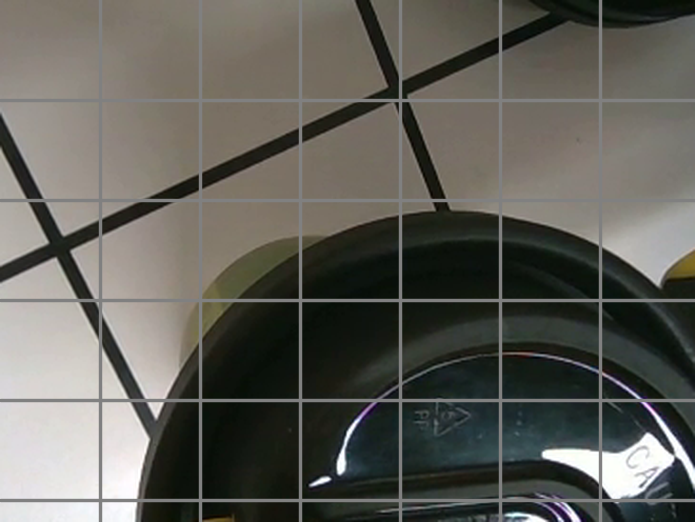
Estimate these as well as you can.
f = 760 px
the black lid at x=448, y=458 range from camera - 10 cm
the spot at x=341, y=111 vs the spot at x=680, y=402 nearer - the spot at x=680, y=402
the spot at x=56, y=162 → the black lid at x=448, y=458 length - 14 cm
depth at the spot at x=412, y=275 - 10 cm
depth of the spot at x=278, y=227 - 21 cm
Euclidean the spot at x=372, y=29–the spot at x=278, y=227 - 6 cm
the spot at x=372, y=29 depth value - 20 cm
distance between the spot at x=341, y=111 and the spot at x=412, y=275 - 11 cm
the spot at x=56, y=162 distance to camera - 19 cm
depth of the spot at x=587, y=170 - 23 cm
